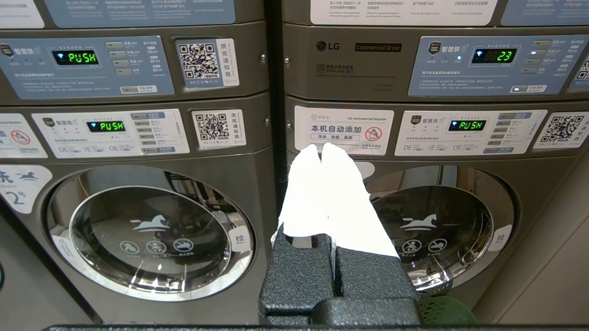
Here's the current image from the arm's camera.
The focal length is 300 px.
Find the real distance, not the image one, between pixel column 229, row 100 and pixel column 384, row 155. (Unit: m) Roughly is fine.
0.33 m.

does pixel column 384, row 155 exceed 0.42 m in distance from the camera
Yes.

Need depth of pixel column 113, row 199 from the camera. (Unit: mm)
721 mm.

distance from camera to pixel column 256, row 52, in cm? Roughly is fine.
54 cm.

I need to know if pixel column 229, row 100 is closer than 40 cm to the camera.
No.

